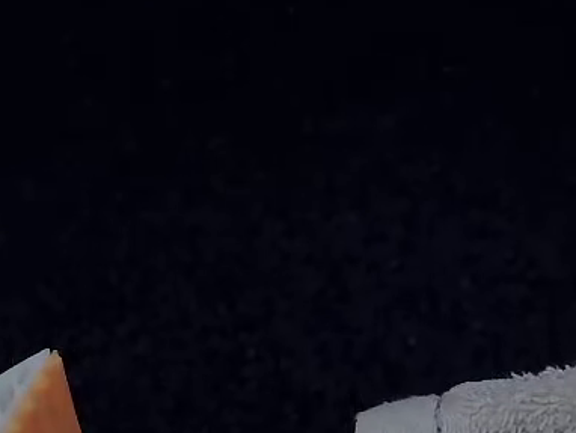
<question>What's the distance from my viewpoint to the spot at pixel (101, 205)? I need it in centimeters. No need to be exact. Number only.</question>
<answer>24</answer>
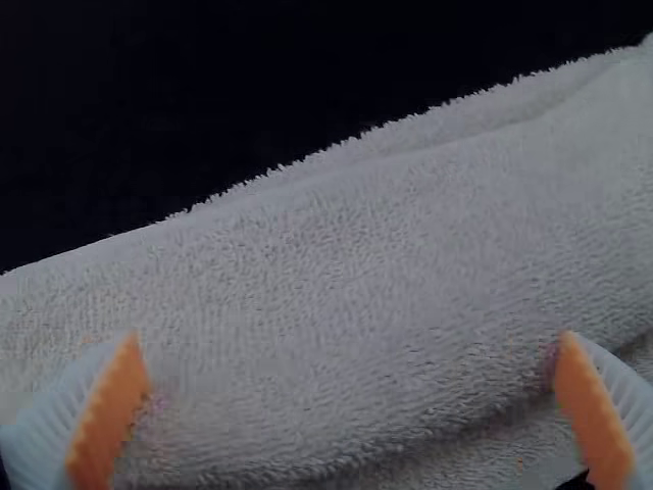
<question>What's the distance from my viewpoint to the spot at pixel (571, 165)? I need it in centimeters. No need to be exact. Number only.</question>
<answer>14</answer>
